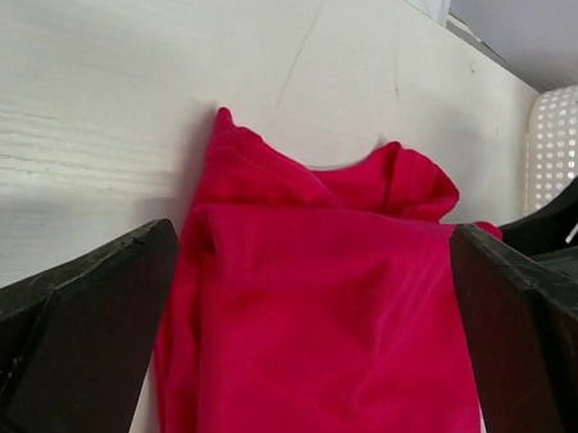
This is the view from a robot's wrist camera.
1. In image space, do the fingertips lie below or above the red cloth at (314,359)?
above
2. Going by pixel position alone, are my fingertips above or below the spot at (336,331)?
above
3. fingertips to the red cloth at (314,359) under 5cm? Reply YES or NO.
NO
